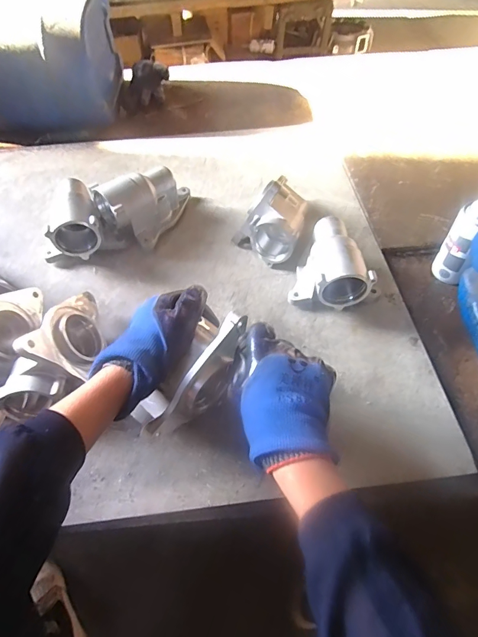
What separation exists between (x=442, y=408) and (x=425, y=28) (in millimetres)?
2561

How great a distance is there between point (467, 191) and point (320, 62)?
26.48 inches

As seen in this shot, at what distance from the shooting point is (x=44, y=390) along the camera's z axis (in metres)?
0.454

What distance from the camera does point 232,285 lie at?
2.104 feet

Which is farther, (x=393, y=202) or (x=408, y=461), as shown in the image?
(x=393, y=202)

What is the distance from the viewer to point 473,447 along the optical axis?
19.75 inches

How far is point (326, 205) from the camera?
2.468 feet

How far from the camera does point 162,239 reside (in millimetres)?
699

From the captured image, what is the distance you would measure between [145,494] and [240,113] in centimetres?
88.2

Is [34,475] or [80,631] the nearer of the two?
[34,475]

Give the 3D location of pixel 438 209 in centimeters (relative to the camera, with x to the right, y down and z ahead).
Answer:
(38.0, -20.9, 73.6)

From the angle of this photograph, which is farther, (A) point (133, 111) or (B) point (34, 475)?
(A) point (133, 111)

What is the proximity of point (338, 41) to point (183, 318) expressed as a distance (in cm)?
210.1

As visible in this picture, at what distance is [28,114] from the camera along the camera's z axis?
858mm

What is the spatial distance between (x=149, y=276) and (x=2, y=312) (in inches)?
8.77

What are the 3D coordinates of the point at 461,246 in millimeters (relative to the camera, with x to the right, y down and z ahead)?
(339, -110, 587)

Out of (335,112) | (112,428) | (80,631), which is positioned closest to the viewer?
(112,428)

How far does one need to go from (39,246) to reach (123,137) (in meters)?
0.364

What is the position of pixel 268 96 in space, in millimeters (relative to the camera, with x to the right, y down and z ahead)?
(76, -567, 983)

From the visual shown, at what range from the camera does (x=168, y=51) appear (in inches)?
69.77

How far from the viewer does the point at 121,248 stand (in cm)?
68.2

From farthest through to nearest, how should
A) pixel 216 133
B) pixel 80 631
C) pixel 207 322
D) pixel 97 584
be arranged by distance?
1. pixel 216 133
2. pixel 97 584
3. pixel 80 631
4. pixel 207 322

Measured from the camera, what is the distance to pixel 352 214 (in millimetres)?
733
